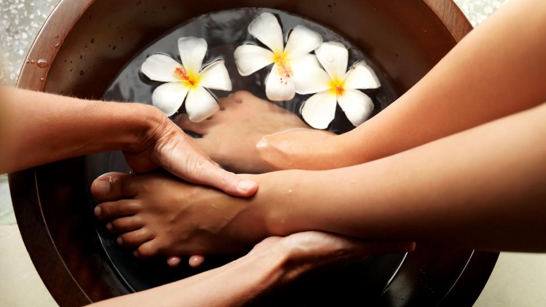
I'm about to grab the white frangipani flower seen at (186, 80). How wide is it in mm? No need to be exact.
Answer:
Just about 85 millimeters.
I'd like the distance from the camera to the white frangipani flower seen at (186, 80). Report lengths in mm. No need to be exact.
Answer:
Somewhere near 578 millimeters.
